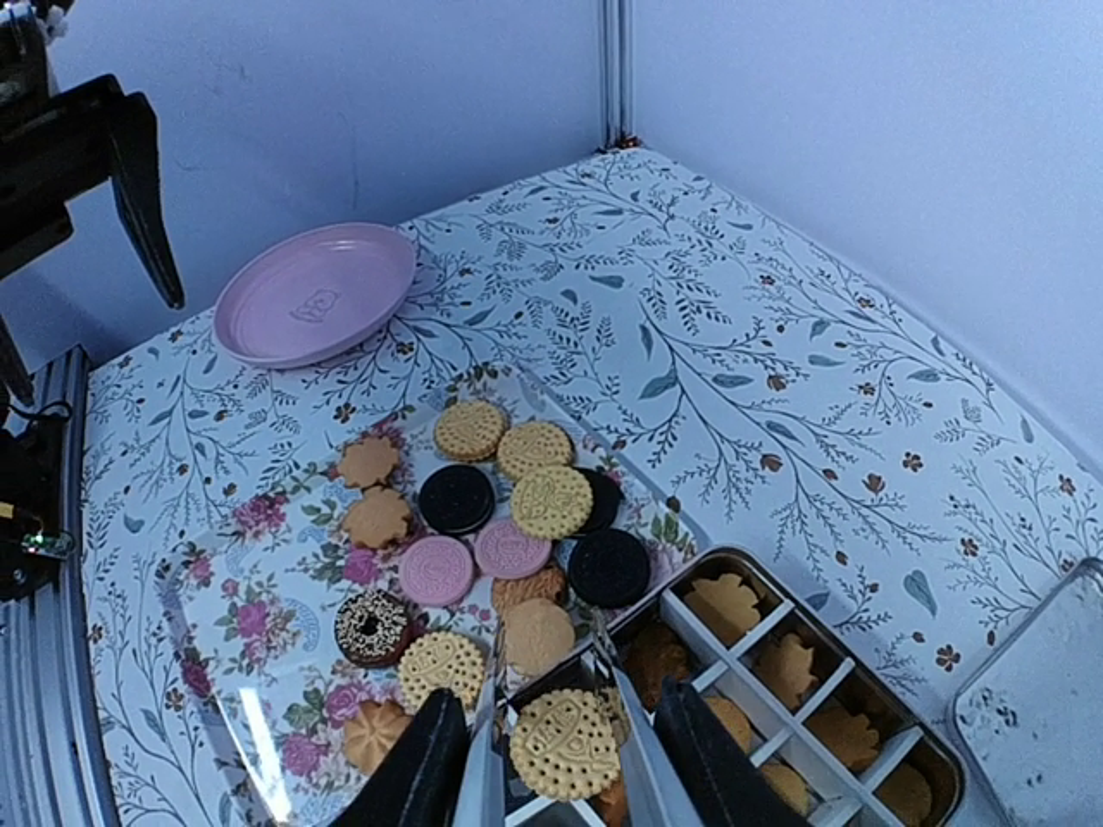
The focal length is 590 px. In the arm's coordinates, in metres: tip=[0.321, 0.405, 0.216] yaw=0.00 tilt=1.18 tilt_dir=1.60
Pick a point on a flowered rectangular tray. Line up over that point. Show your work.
Flowered rectangular tray: pixel (254, 595)
Going straight down, the gripper lands at: (584, 786)
Gap right in the picture ≈ -0.202 m
Gap up in the picture ≈ 0.109 m
Picture right, in the arm's axes = (cos(yaw), sin(yaw)) = (cos(0.00), sin(0.00)) = (1.000, 0.000)
Picture up, in the arm's axes = (-sin(yaw), cos(yaw)) = (0.000, 1.000)
Move = gap right × picture right + gap up × picture up = -0.202 × (1.000, 0.000) + 0.109 × (0.000, 1.000) = (-0.202, 0.109) m
Goal = tip + move = (0.321, 0.405) + (-0.202, 0.109) = (0.119, 0.514) m
Length of the move = √((-0.202)² + 0.109²) = 0.230 m
Already lined up (within 0.02 m)? 0.230 ≥ 0.02, so no
